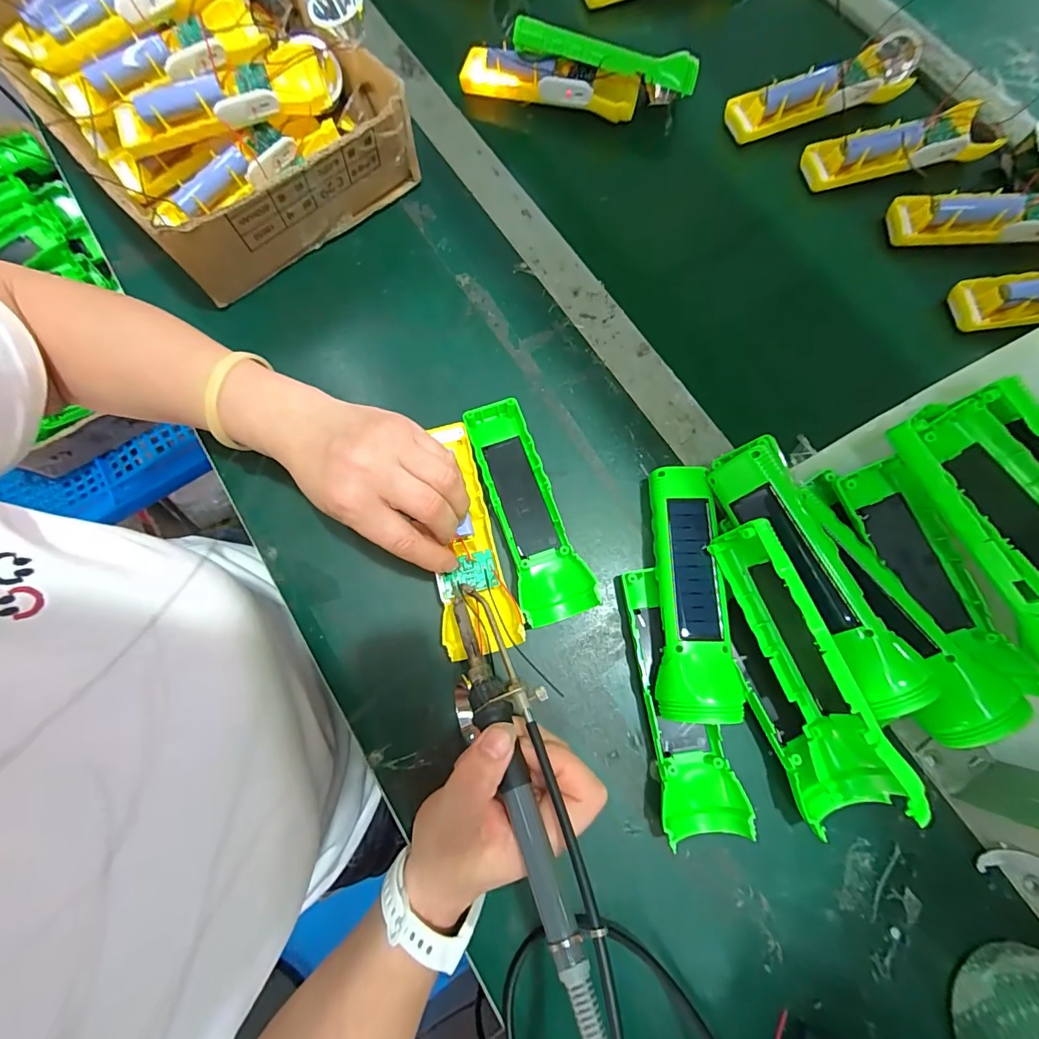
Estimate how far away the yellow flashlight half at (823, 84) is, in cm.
42.1
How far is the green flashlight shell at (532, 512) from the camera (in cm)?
32.8
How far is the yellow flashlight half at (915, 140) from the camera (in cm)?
40.6
